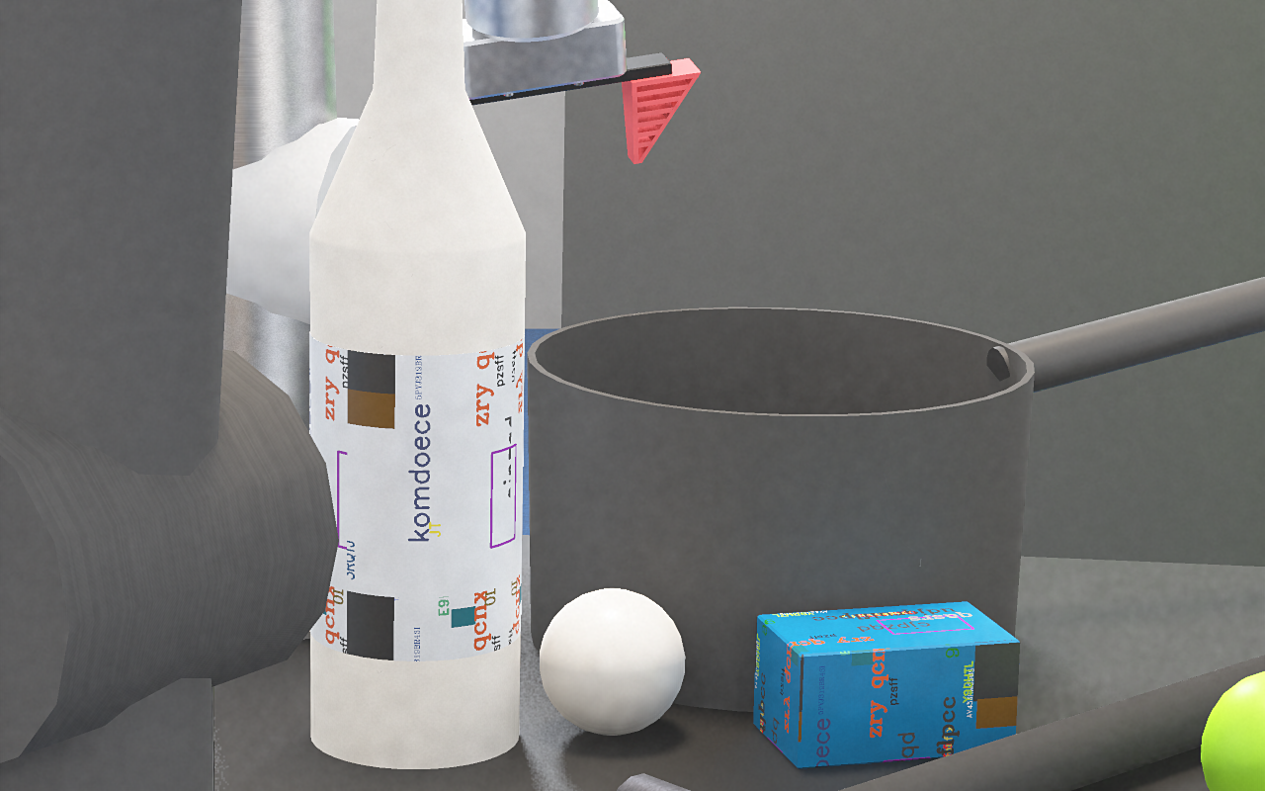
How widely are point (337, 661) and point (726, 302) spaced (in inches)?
76.31

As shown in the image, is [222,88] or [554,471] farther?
[554,471]

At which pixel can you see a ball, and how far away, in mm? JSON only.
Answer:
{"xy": [612, 661], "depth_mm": 1217}

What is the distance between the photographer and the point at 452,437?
1.181 metres

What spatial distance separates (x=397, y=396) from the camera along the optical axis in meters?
1.175

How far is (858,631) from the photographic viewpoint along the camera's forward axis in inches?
48.51

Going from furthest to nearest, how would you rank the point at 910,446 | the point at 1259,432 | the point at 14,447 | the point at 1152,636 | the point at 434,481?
the point at 1259,432, the point at 1152,636, the point at 910,446, the point at 434,481, the point at 14,447

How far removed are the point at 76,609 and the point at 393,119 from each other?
1.109 ft

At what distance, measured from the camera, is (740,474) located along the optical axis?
125.3 centimetres

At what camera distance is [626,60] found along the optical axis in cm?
160.0

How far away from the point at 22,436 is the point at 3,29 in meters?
0.106

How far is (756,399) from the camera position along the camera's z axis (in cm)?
144.5

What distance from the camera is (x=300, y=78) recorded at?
132.2 centimetres

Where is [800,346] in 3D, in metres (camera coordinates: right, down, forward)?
(0.071, -0.021, 1.440)

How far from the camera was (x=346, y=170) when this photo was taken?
1.182 metres

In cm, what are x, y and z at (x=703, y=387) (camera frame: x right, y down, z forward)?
(3.0, -0.4, 144.0)

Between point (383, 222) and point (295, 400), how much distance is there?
7.90 inches

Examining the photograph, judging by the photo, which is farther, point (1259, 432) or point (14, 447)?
point (1259, 432)

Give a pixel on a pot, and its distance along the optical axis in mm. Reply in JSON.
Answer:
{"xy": [802, 481], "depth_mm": 1253}
